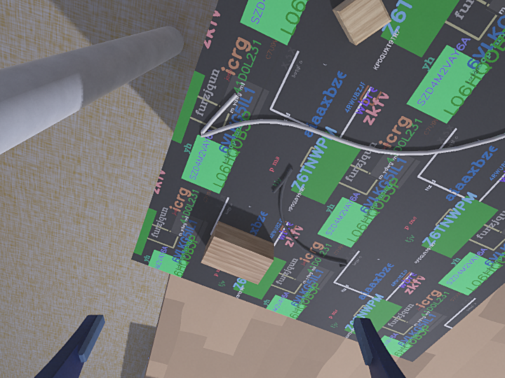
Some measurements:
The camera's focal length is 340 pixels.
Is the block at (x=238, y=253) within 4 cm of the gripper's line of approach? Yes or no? no
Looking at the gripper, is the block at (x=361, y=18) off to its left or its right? right
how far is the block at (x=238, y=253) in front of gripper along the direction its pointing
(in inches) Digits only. 7
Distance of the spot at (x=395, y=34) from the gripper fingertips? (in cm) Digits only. 25
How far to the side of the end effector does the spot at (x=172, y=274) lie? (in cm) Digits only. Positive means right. -9
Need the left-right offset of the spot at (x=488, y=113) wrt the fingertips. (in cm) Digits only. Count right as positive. +21
